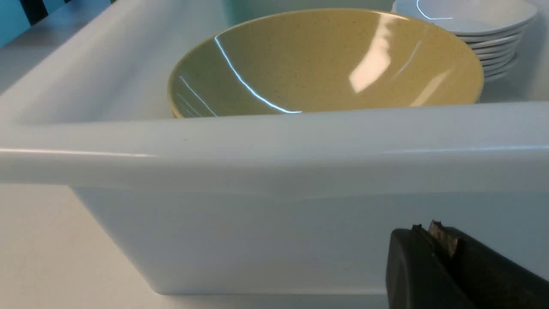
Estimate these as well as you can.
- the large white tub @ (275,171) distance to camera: 5.2 inches.
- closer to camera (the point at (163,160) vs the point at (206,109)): The point at (163,160).
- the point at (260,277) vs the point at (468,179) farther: The point at (260,277).
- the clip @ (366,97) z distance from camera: Not found.
